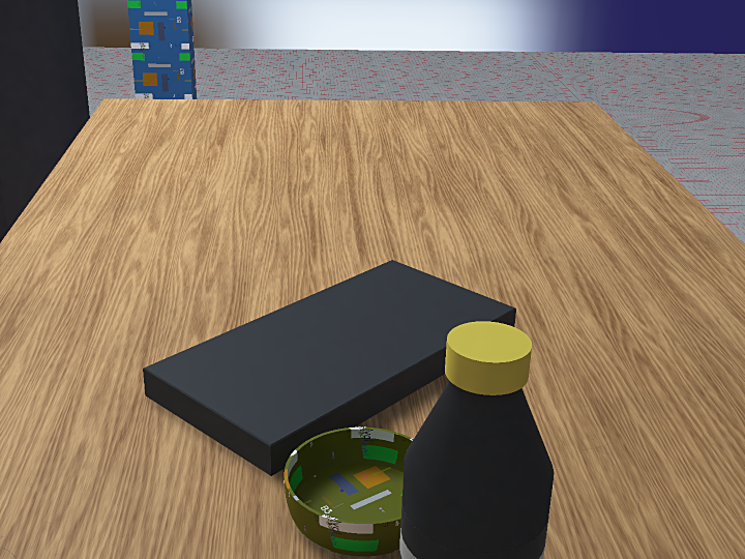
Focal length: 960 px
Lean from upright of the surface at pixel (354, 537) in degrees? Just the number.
5
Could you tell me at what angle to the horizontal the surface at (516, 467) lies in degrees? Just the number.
66
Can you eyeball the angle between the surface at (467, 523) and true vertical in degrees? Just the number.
0
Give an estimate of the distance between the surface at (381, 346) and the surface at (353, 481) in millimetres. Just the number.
125
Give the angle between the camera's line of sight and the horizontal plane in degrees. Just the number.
25
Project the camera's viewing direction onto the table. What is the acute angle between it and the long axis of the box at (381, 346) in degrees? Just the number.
42
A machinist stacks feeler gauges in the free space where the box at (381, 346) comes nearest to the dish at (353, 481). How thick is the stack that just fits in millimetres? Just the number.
14
